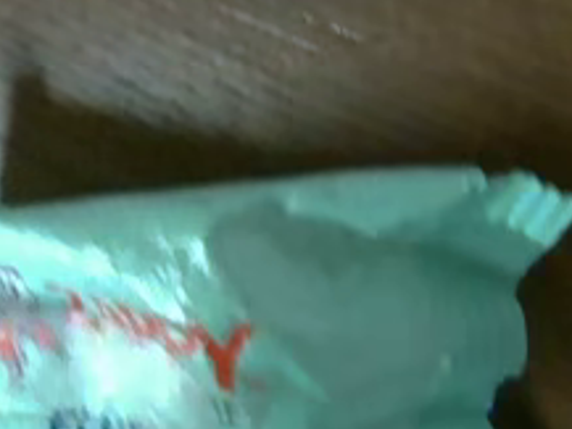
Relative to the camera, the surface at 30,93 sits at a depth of 139 mm.
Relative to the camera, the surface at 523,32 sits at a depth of 94 mm.
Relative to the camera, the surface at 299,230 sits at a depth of 89 mm.
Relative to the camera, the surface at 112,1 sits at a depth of 127 mm.
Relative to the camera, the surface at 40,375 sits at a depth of 103 mm.
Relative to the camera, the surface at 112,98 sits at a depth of 130 mm.
